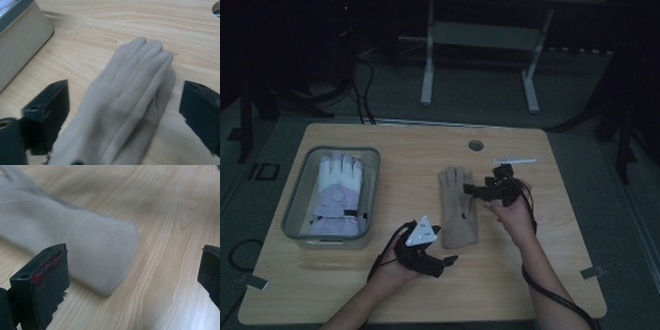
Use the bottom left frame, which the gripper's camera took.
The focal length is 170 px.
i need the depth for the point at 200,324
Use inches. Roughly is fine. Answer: 5
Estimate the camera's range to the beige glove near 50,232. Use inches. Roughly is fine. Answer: 7
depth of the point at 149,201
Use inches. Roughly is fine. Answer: 9
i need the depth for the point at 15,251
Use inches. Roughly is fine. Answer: 7
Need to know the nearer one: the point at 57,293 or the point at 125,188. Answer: point at 57,293
